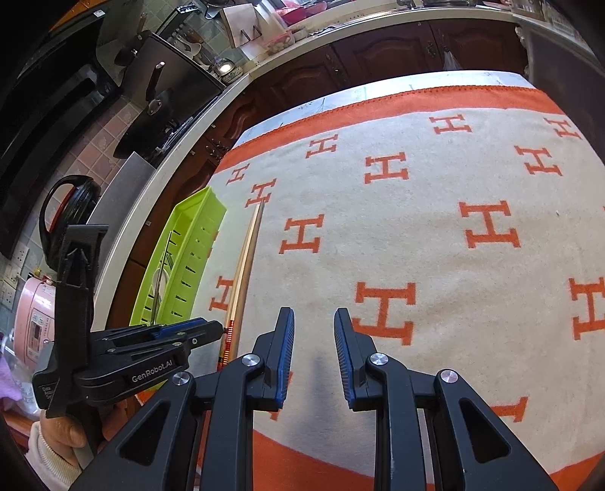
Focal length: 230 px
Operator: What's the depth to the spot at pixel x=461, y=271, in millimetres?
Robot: Approximately 141 mm.
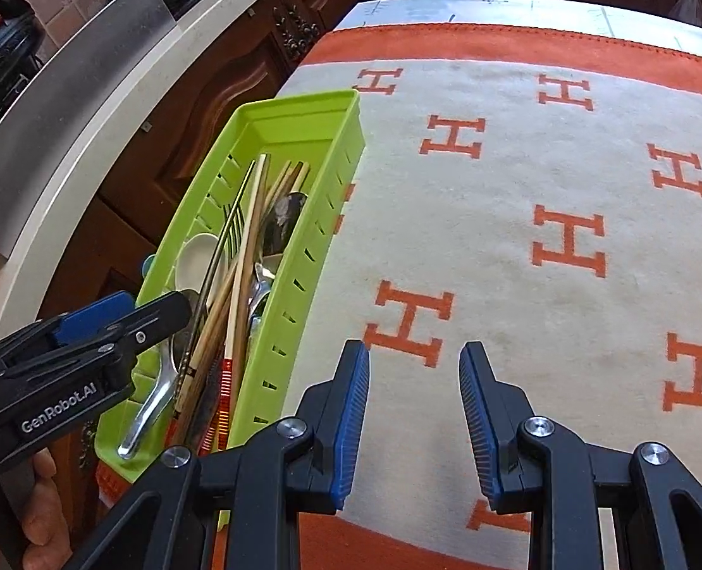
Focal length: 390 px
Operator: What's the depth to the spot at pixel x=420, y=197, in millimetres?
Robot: Approximately 258 mm.
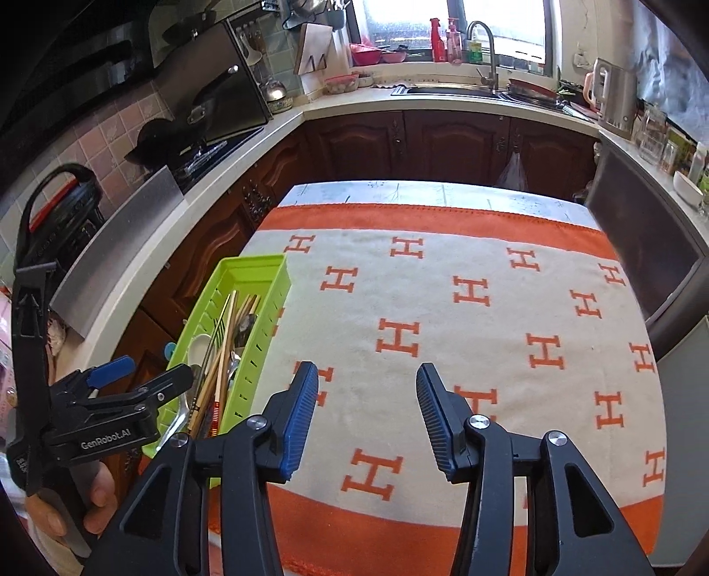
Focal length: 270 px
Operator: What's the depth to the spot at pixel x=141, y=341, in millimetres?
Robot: Approximately 351 mm.
